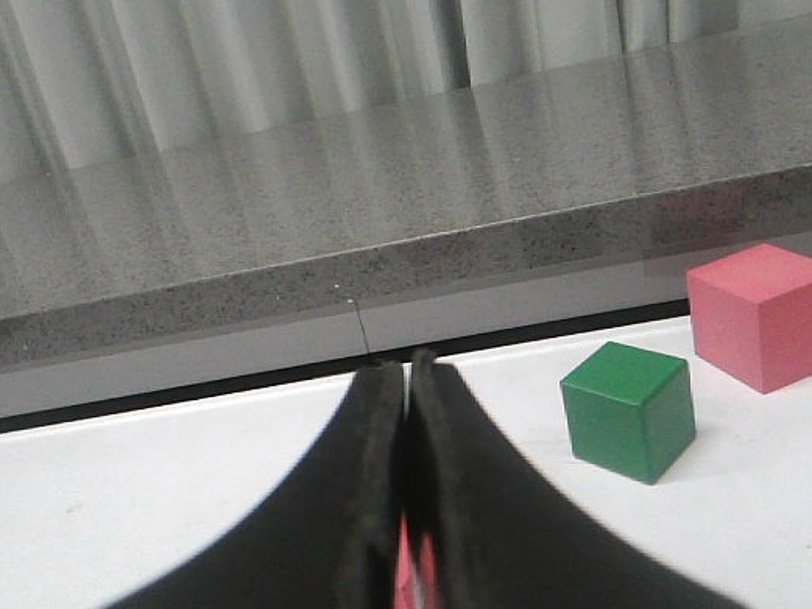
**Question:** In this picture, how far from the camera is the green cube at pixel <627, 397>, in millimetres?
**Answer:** 389

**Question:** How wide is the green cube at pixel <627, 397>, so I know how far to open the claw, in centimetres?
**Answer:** 7.3

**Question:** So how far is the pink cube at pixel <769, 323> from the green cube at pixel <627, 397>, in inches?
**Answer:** 4.3

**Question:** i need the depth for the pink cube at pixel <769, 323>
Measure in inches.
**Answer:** 17.1

